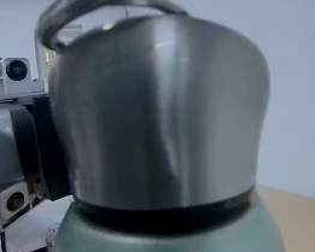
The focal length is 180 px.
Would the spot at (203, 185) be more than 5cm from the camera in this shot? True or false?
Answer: true
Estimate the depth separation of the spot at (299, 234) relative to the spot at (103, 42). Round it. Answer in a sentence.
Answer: Relative to the spot at (103, 42), the spot at (299, 234) is further back by 32cm.
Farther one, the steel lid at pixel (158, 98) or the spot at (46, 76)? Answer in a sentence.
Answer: For the steel lid at pixel (158, 98) versus the spot at (46, 76), the deeper object is the spot at (46, 76).
